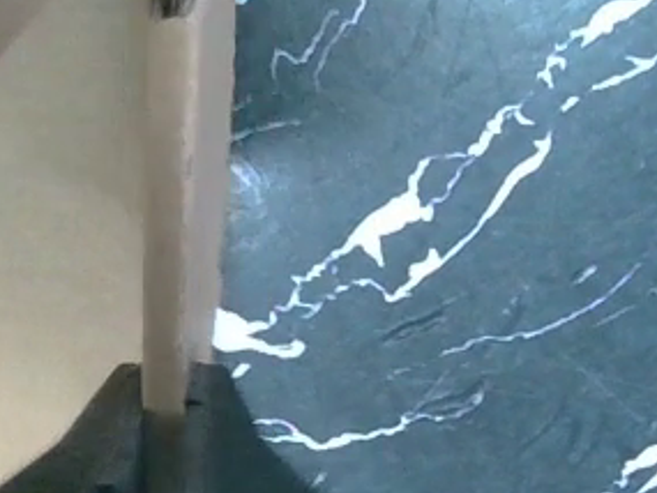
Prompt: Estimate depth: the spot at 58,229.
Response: Somewhere near 18.1 centimetres.

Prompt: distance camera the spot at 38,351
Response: About 19.4 centimetres.

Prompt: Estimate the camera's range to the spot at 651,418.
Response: It's about 22.2 centimetres away.

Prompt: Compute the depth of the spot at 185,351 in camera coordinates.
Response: 14.0 centimetres from the camera.

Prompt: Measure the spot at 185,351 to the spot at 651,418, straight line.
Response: Estimated: 12.3 centimetres.

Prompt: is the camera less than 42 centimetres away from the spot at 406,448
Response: yes

